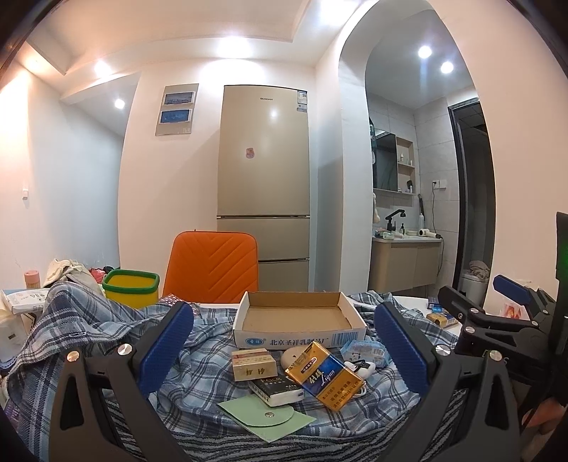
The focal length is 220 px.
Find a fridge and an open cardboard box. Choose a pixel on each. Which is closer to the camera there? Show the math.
Fridge: pixel (264, 185), depth ≈ 117.2 cm
Open cardboard box: pixel (300, 321), depth ≈ 45.7 cm
Compare the depths: 45.7 < 117.2
Closer to the camera: open cardboard box
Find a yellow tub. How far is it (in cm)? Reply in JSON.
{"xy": [130, 288], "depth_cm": 36.6}
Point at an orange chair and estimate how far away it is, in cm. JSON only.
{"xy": [212, 269], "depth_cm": 74.5}
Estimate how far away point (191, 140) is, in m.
1.512
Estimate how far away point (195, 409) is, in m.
0.173
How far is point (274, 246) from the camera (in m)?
1.220
